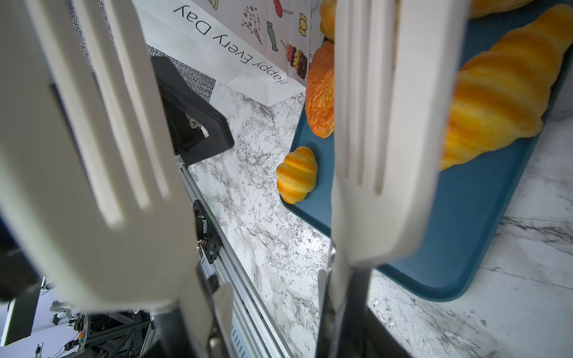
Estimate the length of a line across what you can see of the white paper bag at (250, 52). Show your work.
Actual size ≈ 24.0 cm
Opposite edges: (165, 52), (308, 52)
Size in the image = 308 - 165 = 143 px
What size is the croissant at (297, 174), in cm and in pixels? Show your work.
Actual size ≈ 7.5 cm
Opposite edges: (277, 188), (316, 163)
Size in the image = √((316 - 277)² + (188 - 163)²) = 46 px
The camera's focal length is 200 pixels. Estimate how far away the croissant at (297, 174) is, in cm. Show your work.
Distance from the camera = focal length · actual size / size in the image = 200 · 7.5 / 46 = 32.6 cm
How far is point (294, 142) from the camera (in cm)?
36.8
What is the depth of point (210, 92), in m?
0.733
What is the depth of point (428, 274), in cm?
21.2
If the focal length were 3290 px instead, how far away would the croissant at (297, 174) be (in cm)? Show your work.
Distance from the camera = focal length · actual size / size in the image = 3290 · 7.5 / 46 = 536.4 cm
